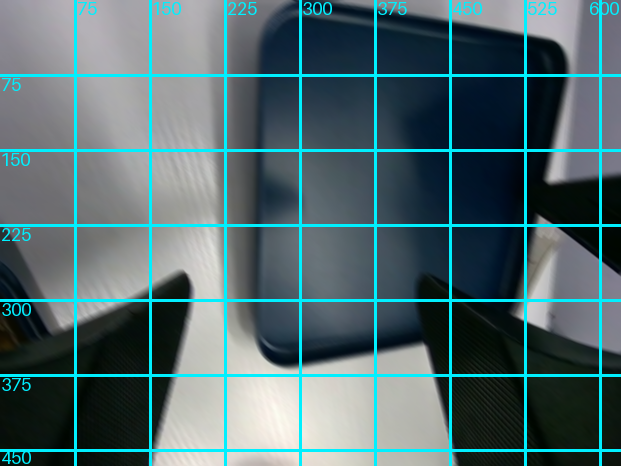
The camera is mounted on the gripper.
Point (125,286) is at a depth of 16.9 centimeters.
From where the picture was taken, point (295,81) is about 19.0 centimeters away.
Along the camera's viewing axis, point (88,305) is 16.1 centimeters out.
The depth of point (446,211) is 24.4 centimeters.
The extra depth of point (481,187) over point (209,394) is 3.4 centimeters.
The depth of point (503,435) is 8.2 centimeters.
